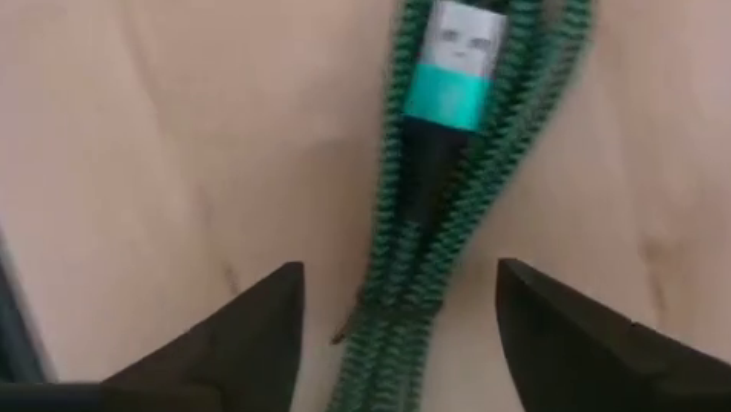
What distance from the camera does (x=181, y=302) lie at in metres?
0.123

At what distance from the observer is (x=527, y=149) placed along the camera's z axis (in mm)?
99

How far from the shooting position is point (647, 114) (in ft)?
0.350

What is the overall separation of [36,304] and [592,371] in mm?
129

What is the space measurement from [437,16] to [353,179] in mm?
40

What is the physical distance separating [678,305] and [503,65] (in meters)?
0.068

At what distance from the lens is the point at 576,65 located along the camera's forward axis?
4.10 inches

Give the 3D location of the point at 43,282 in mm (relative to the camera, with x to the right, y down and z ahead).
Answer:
(-82, 19, 125)

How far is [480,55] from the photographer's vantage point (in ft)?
0.302

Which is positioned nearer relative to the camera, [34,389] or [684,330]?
[34,389]

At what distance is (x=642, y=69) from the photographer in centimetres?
10.6

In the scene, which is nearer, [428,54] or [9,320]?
[428,54]

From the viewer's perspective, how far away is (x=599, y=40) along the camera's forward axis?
105 millimetres

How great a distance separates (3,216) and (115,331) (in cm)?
4.1

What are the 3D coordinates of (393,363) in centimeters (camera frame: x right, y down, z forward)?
(0.6, 3.5, 11.0)

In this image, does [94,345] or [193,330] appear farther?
[94,345]

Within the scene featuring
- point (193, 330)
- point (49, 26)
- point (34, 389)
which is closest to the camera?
point (34, 389)

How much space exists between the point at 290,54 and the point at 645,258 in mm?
91

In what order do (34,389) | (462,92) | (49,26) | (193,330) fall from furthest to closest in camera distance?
(49,26) > (462,92) > (193,330) > (34,389)

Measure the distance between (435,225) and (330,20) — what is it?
0.168 feet

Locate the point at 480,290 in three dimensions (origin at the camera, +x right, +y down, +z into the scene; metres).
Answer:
(0.026, 0.019, 0.115)

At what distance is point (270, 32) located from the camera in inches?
4.39

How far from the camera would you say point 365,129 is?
0.369 feet
